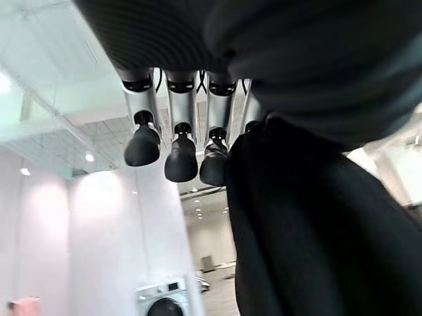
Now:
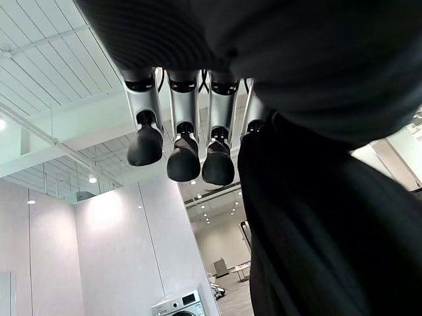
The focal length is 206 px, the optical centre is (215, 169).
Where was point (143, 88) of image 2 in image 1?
on the gripper
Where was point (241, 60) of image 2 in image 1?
on the gripper
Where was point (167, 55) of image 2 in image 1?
on the gripper
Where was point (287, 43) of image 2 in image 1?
on the gripper
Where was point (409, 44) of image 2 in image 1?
on the gripper
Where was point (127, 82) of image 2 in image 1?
on the gripper
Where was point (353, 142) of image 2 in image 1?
on the gripper
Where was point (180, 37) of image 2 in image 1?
on the gripper
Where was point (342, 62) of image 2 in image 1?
on the gripper
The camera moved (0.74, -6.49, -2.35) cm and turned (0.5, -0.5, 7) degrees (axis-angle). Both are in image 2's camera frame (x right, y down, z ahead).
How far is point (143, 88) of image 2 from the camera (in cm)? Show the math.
Same point in image 1: it moves with the camera, so can't triangulate
Depth by eye ≈ 10.9 cm
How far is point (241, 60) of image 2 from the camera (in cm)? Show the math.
Same point in image 1: it moves with the camera, so can't triangulate
Depth by eye ≈ 6.2 cm
